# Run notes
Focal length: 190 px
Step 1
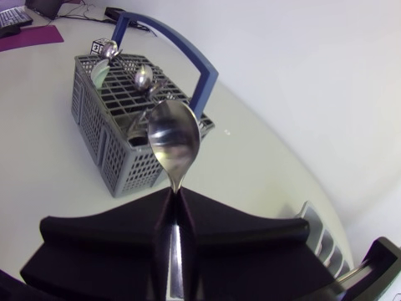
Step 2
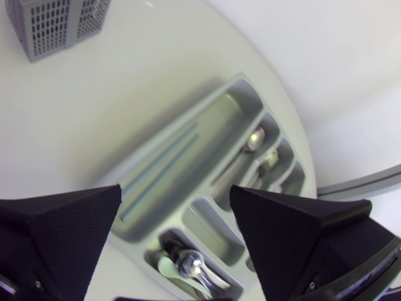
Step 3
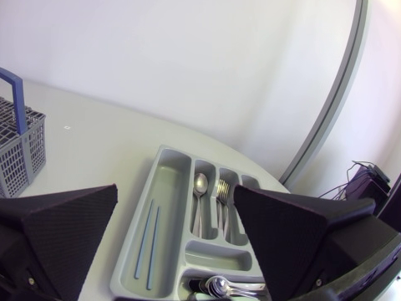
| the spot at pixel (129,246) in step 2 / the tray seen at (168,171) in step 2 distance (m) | 0.121 |
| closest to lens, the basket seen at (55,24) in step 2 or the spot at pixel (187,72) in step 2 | basket seen at (55,24) in step 2 |
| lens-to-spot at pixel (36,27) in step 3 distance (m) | 0.460 |
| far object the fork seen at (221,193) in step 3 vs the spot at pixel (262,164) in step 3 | spot at pixel (262,164) in step 3 |
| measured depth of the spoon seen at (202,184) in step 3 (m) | 0.456 |
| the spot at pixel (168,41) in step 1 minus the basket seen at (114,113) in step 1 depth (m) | 0.663 |
